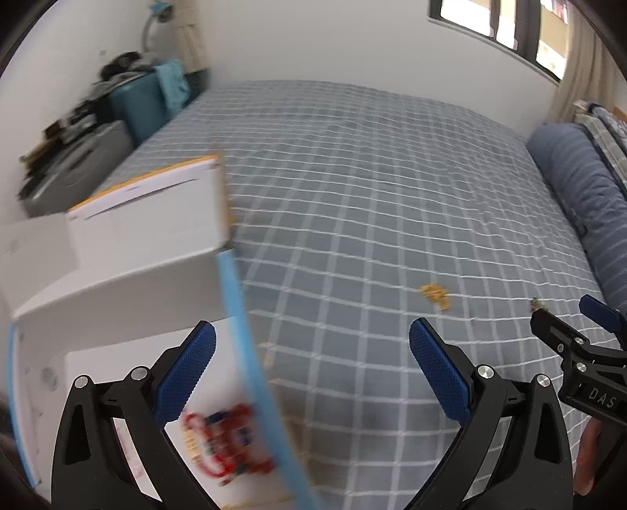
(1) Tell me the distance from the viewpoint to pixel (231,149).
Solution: 55.8 cm
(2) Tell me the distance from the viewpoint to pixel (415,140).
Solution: 61.7 cm
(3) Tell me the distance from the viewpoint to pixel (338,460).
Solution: 17.5 cm
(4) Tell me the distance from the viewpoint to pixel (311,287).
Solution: 30.1 cm
